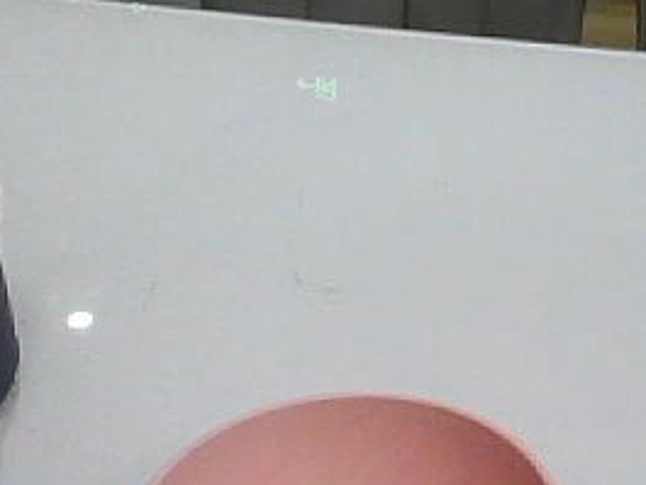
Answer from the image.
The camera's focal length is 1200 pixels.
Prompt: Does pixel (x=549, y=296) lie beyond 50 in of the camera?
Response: No

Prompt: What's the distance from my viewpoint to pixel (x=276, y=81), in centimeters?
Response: 86.3 cm

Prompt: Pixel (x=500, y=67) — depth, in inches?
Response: 34.1 in

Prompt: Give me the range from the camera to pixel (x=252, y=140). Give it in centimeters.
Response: 77.3 cm

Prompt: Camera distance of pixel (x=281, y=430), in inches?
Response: 16.3 in

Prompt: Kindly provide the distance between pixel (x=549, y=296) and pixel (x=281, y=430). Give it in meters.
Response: 0.215 m

